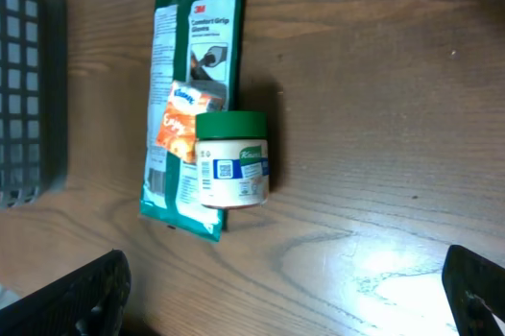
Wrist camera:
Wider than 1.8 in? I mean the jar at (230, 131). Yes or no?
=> Yes.
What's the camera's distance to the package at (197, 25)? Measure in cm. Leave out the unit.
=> 33.4
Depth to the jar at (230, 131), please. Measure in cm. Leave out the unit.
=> 26.3
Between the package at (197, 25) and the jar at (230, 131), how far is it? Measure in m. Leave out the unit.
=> 0.148
